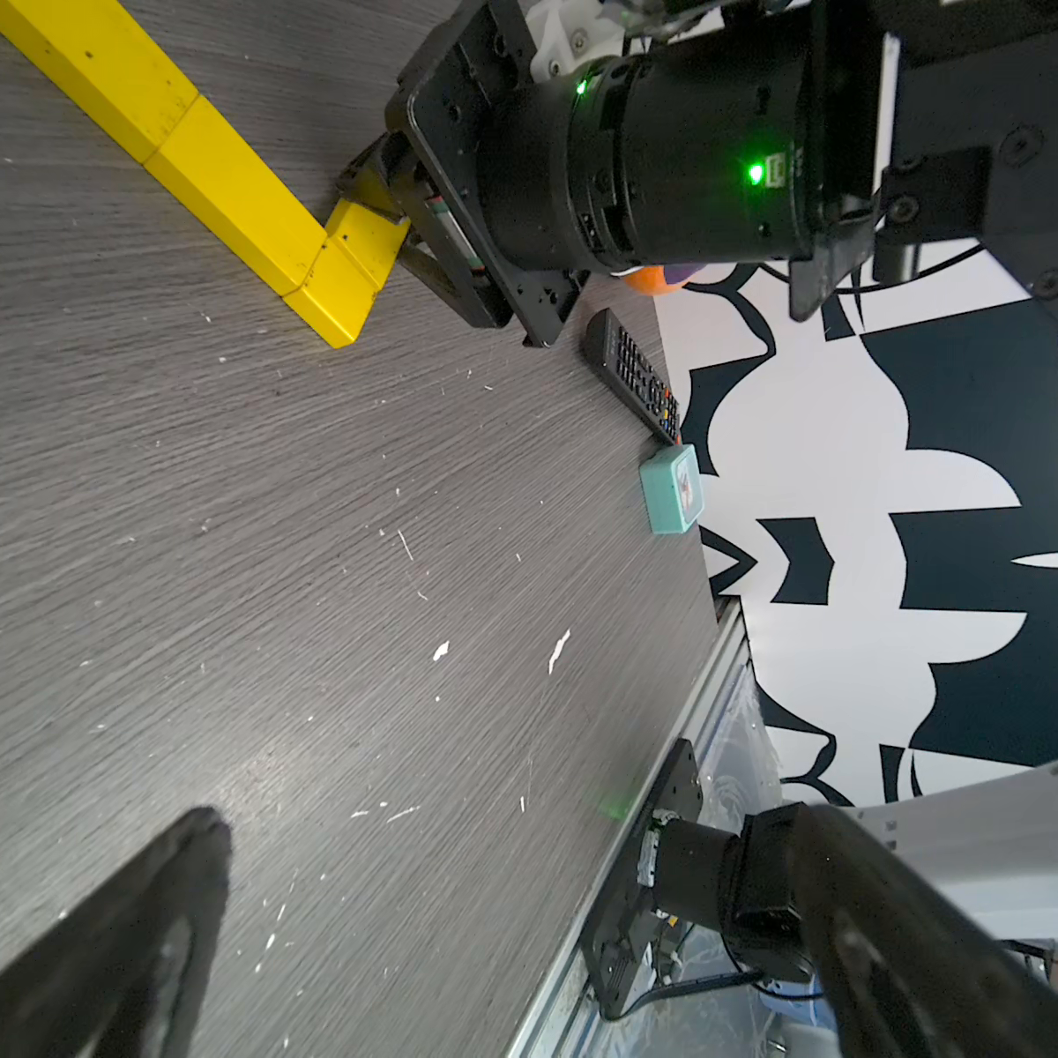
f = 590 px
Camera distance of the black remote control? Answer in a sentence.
The black remote control lies at roughly 45.0 cm from the camera.

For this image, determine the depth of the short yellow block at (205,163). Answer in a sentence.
The distance between the lens and the short yellow block at (205,163) is 21.0 cm.

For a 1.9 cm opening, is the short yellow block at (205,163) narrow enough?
nope

